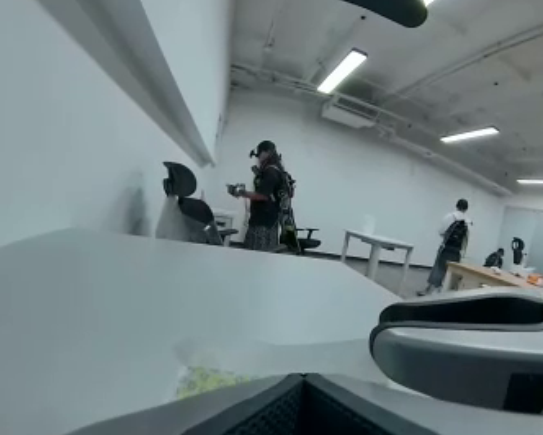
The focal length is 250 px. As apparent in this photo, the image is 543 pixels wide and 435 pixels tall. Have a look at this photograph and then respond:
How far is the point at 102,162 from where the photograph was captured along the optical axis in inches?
37.39

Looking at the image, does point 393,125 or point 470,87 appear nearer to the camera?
point 470,87

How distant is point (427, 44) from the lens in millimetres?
2612

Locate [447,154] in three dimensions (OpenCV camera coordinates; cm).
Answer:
(411.0, -164.7, 502.8)

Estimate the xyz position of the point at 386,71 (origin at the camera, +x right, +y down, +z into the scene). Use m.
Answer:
(1.751, -2.403, 3.479)

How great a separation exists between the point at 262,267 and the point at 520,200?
320.81 inches

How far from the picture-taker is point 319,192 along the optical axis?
5.10 metres

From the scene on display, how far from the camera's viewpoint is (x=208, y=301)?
0.41m

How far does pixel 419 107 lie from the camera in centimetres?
442.2

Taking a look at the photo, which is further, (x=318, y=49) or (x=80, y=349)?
(x=318, y=49)

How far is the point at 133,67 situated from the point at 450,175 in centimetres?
689.2

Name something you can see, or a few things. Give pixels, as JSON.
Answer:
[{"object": "pack", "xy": [213, 380]}]

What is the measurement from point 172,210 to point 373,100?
15.052 ft

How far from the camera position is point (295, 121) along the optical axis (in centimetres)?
491.5

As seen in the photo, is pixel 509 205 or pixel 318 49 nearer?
pixel 318 49

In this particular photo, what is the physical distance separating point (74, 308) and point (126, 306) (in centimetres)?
7.7

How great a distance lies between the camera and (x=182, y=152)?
244.8cm

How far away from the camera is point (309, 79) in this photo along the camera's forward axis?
4.08m
